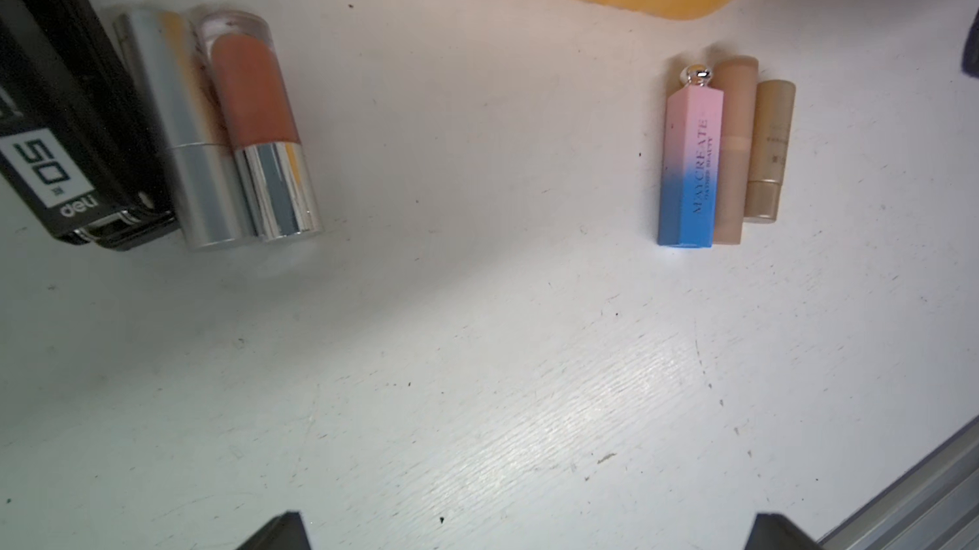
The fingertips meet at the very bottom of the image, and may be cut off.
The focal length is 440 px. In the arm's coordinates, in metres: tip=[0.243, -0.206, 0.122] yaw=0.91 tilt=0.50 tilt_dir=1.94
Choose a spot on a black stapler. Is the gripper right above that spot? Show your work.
Black stapler: pixel (25, 106)
Going straight down, the gripper lands at: (476, 395)
Gap right in the image ≈ -0.130 m
Gap up in the image ≈ 0.098 m
Image right, in the arm's axes = (cos(yaw), sin(yaw)) = (cos(0.91), sin(0.91)) = (0.614, 0.790)
Image up, in the arm's axes = (-sin(yaw), cos(yaw)) = (-0.790, 0.614)
Move = gap right × image right + gap up × image up = -0.130 × (0.614, 0.790) + 0.098 × (-0.790, 0.614) = (-0.157, -0.043) m
New position = tip + move = (0.243, -0.206) + (-0.157, -0.043) = (0.086, -0.249) m
Length of the move = √((-0.157)² + (-0.043)²) = 0.163 m
Lined up (within 0.02 m)? 0.163 ≥ 0.02, so no
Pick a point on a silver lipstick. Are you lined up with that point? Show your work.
Silver lipstick: pixel (180, 127)
Going straight down, the gripper lands at: (476, 395)
Gap right in the image ≈ -0.102 m
Gap up in the image ≈ 0.100 m
Image right, in the arm's axes = (cos(yaw), sin(yaw)) = (cos(0.91), sin(0.91)) = (0.614, 0.790)
Image up, in the arm's axes = (-sin(yaw), cos(yaw)) = (-0.790, 0.614)
Move = gap right × image right + gap up × image up = -0.102 × (0.614, 0.790) + 0.100 × (-0.790, 0.614) = (-0.142, -0.019) m
New position = tip + move = (0.243, -0.206) + (-0.142, -0.019) = (0.101, -0.225) m
Length of the move = √((-0.142)² + (-0.019)²) = 0.143 m
Lined up (within 0.02 m)? 0.143 ≥ 0.02, so no
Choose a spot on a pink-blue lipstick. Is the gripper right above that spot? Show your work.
Pink-blue lipstick: pixel (690, 166)
Going straight down, the gripper lands at: (476, 395)
Gap right in the image ≈ 0.098 m
Gap up in the image ≈ 0.098 m
Image right, in the arm's axes = (cos(yaw), sin(yaw)) = (cos(0.91), sin(0.91)) = (0.614, 0.790)
Image up, in the arm's axes = (-sin(yaw), cos(yaw)) = (-0.790, 0.614)
Move = gap right × image right + gap up × image up = 0.098 × (0.614, 0.790) + 0.098 × (-0.790, 0.614) = (-0.017, 0.138) m
New position = tip + move = (0.243, -0.206) + (-0.017, 0.138) = (0.226, -0.068) m
Length of the move = √((-0.017)² + 0.138²) = 0.139 m
Lined up (within 0.02 m)? 0.139 ≥ 0.02, so no
